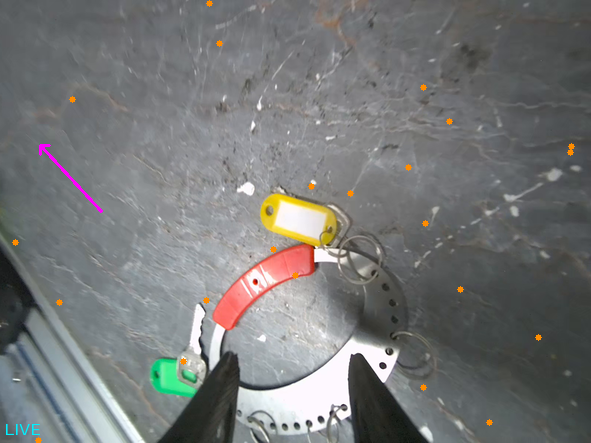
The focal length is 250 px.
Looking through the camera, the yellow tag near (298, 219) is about 15 cm away.
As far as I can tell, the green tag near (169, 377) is 18 cm from the camera.
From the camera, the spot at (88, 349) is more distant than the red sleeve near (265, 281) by 6 cm.
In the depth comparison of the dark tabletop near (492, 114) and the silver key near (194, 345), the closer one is the dark tabletop.
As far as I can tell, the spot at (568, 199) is 11 cm from the camera.
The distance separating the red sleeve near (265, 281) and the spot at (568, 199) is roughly 15 cm.
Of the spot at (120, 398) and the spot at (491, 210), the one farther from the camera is the spot at (120, 398).
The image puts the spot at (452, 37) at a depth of 12 cm.
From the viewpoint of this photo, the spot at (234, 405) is 9 cm away.
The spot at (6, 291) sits 25 cm from the camera.
